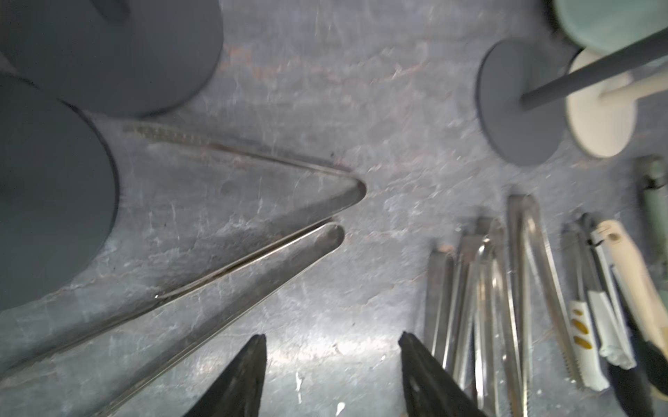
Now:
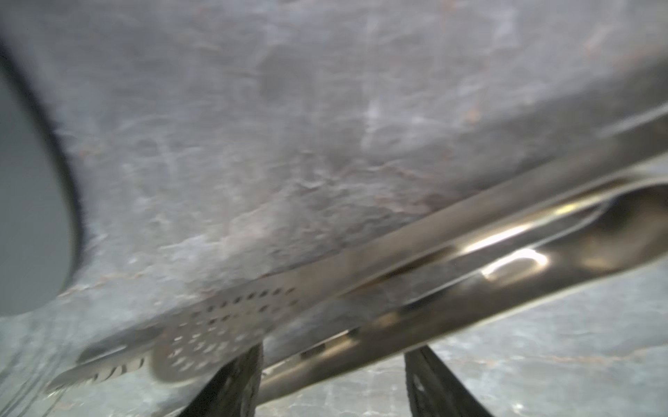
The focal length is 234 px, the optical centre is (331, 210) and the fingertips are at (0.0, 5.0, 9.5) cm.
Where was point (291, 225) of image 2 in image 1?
[225, 243]
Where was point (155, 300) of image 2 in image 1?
[129, 292]
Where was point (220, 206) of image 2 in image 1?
[193, 234]
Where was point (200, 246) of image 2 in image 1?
[175, 254]
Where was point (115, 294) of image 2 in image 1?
[99, 290]
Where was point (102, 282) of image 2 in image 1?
[94, 281]
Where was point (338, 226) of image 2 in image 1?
[245, 243]
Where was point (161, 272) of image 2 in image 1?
[144, 271]
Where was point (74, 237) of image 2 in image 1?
[93, 249]
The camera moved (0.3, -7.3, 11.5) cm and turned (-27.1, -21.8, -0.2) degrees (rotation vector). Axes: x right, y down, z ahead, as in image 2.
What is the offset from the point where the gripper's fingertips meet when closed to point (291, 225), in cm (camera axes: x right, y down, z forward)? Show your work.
In image 1: (225, 243)
Lens distortion: small
Corrected for the turn = (225, 243) rotated by (27.1, 21.8, 0.2) degrees = (320, 130)
Shift in y = 130 − 225 = -95 px
Pixels from centre = 130 − 210 = -80 px
Depth = (focal length × move down − pixels from centre × move ahead) / shift = (234 × (-7.3) − (-80) × 11.5) / (-95) = (-1708.2 − (-920)) / (-95) = -788.2 / (-95) = 8.3 cm
Right of the camera = (x − centre x) × depth / focal length = (291 − 331) × 8.3 / 234 = -1.4 cm
Down from the camera = (y − centre y) × depth / focal length = (225 − 210) × 8.3 / 234 = 0.5 cm
From the fingertips = (right, down, depth) − fingertips = (-1.4, 0.5, 8.3) − (0.0, 5.0, 9.5) = (-1.4, -4.5, -1.2) cm
Is that point where the fingertips would close? no
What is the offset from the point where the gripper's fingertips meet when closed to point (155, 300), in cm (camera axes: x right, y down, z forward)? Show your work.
In image 1: (129, 292)
Lens distortion: small
Corrected for the turn = (129, 292) rotated by (27.1, 21.8, 0.2) degrees = (255, 172)
Shift in y = 172 − 300 = -128 px
Pixels from centre = 172 − 210 = -38 px
Depth = (focal length × move down − pixels from centre × move ahead) / shift = (234 × (-7.3) − (-38) × 11.5) / (-128) = (-1708.2 − (-437)) / (-128) = -1271.2 / (-128) = 9.9 cm
Right of the camera ≈ -7.5 cm
Down from the camera ≈ 3.6 cm
From the fingertips = (right, down, depth) − fingertips = (-7.5, 3.6, 9.9) − (0.0, 5.0, 9.5) = (-7.5, -1.4, 0.4) cm
Is that point where the fingertips would close? no
